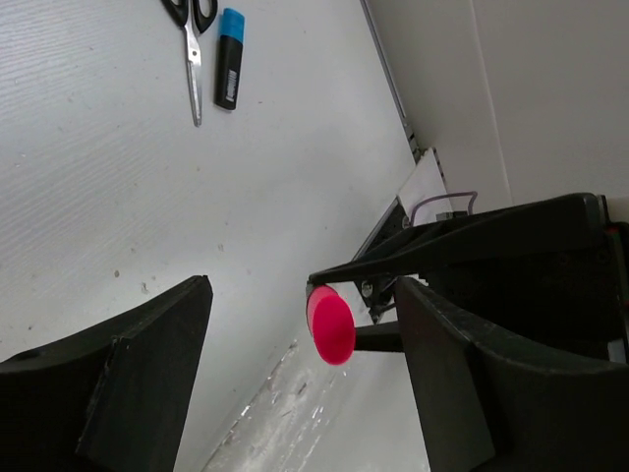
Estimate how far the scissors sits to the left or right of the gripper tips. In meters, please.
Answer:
left by 0.123
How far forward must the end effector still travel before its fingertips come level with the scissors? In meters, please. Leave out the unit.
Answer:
0.320
